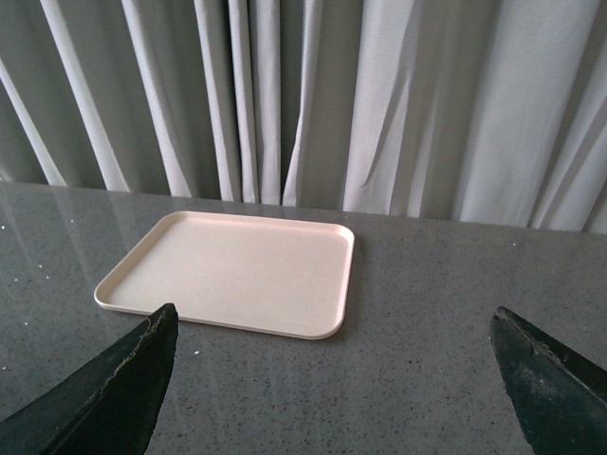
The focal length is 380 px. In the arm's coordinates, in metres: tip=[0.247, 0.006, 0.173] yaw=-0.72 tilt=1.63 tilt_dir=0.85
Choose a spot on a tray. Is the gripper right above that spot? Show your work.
Tray: pixel (270, 275)
Going straight down, the gripper lands: below the image
Gap right in the image ≈ -0.056 m
Gap up in the image ≈ 0.339 m
Image right, in the arm's axes = (cos(yaw), sin(yaw)) = (cos(-0.72), sin(-0.72)) = (0.752, -0.659)
Image up, in the arm's axes = (-sin(yaw), cos(yaw)) = (0.659, 0.752)
Move = gap right × image right + gap up × image up = -0.056 × (0.752, -0.659) + 0.339 × (0.659, 0.752) = (0.181, 0.292) m
Goal = tip + move = (0.247, 0.006) + (0.181, 0.292) = (0.428, 0.298) m
Distance to move = √(0.181² + 0.292²) = 0.344 m
Lined up (within 0.02 m)? 0.344 ≥ 0.02, so no
